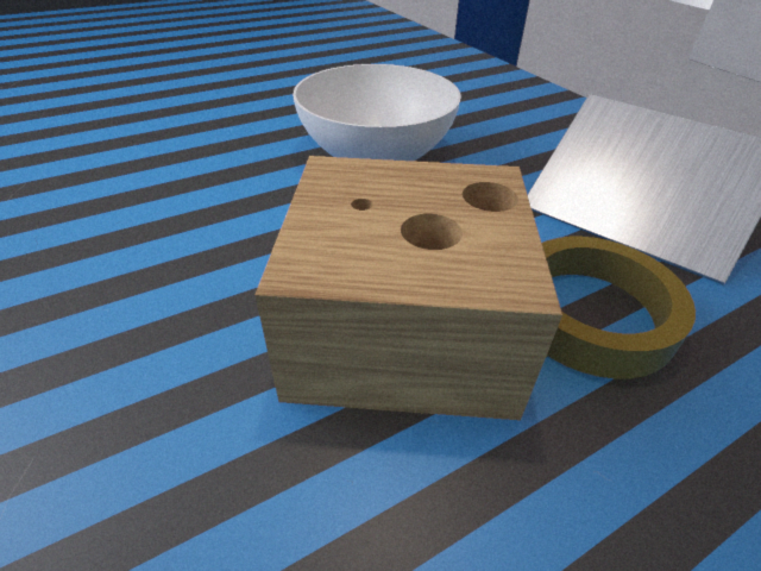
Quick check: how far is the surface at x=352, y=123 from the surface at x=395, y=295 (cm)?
31.8 cm
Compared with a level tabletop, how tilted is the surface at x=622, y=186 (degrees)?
33 deg
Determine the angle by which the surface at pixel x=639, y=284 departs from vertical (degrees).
0 deg
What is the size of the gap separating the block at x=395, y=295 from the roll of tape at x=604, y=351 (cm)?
0.5 cm
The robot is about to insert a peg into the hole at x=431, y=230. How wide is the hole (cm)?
3.0 cm
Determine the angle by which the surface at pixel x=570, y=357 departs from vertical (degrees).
0 deg
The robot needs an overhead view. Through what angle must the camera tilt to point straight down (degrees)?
48 deg
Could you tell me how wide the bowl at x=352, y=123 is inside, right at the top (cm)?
13.9 cm
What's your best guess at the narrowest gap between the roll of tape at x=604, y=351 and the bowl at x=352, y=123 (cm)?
12.8 cm
